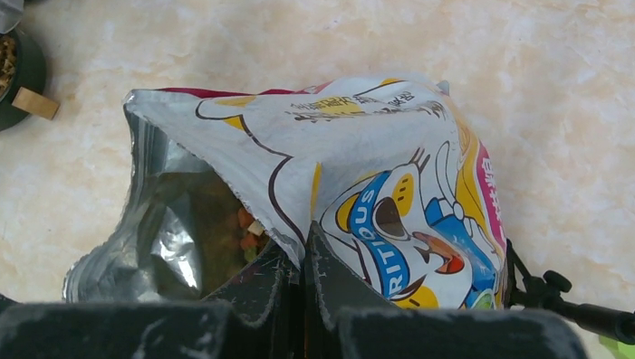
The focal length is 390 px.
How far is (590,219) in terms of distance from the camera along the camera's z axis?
40.8cm

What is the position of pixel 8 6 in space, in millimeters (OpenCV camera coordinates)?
(-201, -112, 245)

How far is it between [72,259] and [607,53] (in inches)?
24.54

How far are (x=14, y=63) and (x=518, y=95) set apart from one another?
1.791 ft

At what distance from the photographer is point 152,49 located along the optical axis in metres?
0.438

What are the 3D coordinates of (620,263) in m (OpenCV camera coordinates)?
(0.308, 0.086, 0.401)

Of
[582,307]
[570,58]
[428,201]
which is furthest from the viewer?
[570,58]

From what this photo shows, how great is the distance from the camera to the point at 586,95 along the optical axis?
1.399ft

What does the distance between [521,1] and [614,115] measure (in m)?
0.162

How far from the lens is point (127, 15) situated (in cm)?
44.4

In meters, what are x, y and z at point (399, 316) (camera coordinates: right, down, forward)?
(0.007, 0.011, 0.033)

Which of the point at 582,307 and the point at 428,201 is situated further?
the point at 582,307

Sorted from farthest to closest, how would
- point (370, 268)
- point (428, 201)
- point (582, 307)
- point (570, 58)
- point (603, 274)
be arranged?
1. point (570, 58)
2. point (603, 274)
3. point (582, 307)
4. point (428, 201)
5. point (370, 268)

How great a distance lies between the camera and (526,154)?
418 mm

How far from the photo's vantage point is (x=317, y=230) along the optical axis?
128mm

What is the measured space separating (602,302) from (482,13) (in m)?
0.331

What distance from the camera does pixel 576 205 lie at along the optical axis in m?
0.410

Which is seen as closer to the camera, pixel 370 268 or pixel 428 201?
pixel 370 268

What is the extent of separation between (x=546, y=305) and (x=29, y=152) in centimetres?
53.0

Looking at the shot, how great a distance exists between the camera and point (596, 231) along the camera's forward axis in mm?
406

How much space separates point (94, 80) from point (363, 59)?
11.97 inches

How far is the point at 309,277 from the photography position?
92 mm
